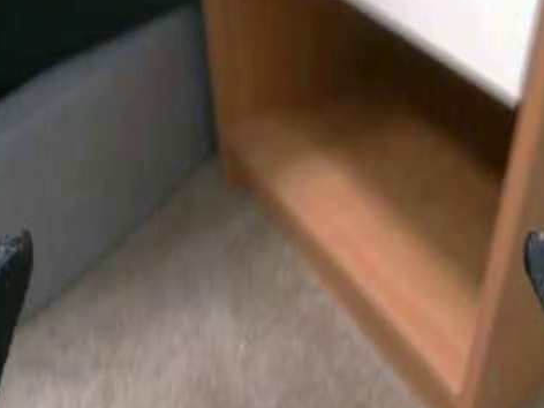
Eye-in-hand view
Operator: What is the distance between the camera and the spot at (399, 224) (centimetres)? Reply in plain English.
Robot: The spot at (399, 224) appears at a camera distance of 60.8 cm.
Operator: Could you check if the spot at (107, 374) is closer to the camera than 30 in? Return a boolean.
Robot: true
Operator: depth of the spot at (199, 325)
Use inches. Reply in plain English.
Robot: The camera is separated from the spot at (199, 325) by 24.7 in.
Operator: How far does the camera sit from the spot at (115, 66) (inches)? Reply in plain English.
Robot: The range from the camera to the spot at (115, 66) is 23.8 in.
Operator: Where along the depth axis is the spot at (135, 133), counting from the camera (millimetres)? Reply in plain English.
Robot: The z-distance from the camera to the spot at (135, 133) is 656 mm.
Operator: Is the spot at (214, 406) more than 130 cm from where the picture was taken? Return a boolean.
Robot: false
